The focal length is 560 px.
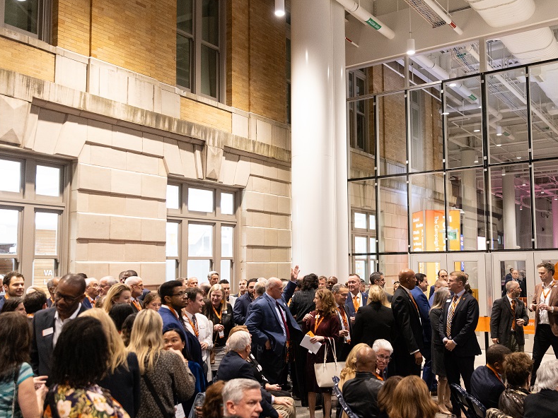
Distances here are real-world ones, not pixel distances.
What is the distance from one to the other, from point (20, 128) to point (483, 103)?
422 inches

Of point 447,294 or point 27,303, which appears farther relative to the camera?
point 447,294

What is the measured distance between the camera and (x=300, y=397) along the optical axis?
25.1ft

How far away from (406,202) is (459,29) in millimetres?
4785

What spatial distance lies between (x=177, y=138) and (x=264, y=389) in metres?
7.94

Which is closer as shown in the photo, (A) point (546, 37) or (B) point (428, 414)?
(B) point (428, 414)

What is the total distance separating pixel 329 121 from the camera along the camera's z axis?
1379cm

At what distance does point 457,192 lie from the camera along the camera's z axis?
14.4 m

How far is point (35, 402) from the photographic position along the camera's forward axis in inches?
113

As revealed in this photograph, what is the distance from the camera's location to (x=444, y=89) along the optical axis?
1480 cm

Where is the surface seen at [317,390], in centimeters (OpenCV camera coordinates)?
(45, 212, 641)

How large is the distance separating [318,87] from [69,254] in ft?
23.2

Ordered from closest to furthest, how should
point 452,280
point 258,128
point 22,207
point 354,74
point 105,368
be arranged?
point 105,368 → point 452,280 → point 22,207 → point 258,128 → point 354,74

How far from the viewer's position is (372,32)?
1620 cm

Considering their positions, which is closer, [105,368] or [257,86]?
[105,368]

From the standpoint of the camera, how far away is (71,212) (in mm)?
9820

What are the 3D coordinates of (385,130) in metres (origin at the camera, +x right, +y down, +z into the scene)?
(3.18, -2.32, 16.35)

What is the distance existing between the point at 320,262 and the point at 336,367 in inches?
286

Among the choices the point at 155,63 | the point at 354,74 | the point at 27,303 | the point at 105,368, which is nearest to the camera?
the point at 105,368

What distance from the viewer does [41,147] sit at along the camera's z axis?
9.32 metres

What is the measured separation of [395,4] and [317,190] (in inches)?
254

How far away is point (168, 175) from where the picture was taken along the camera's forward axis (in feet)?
37.9

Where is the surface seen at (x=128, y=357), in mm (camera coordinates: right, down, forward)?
(-837, 835, 3177)
